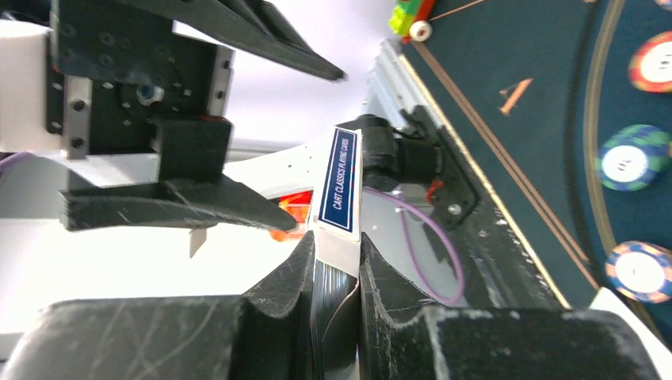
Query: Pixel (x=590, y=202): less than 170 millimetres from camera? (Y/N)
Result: N.
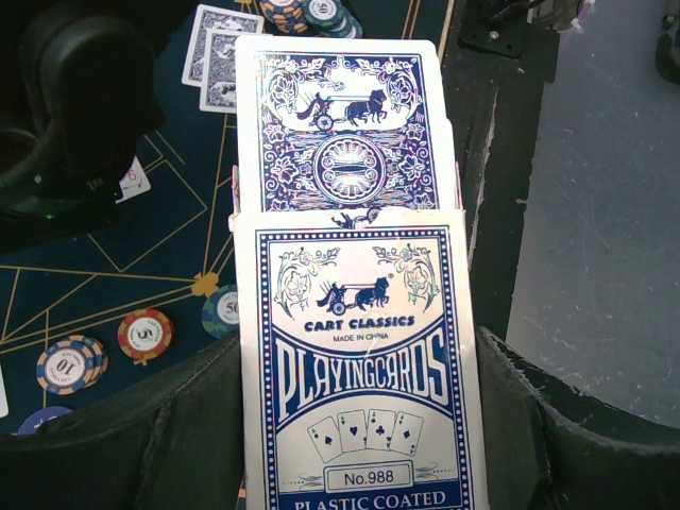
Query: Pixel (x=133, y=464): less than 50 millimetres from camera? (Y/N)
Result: Y.
